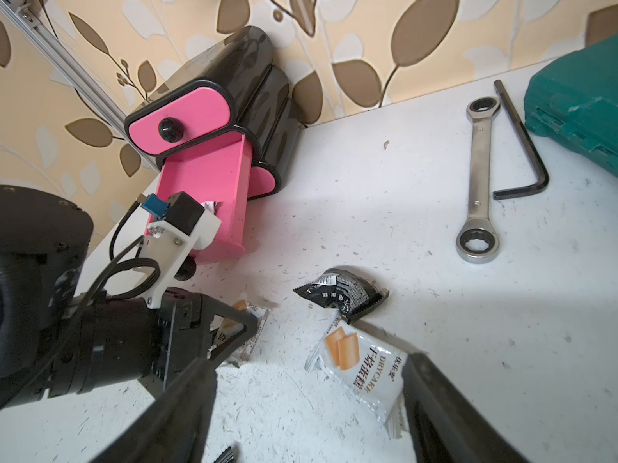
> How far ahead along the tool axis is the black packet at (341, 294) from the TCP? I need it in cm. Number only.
13.0
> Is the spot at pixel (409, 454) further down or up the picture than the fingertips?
down
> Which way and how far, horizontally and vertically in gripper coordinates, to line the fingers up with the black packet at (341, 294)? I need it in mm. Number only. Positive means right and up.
[+34, -76]
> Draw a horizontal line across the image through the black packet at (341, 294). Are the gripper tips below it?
yes
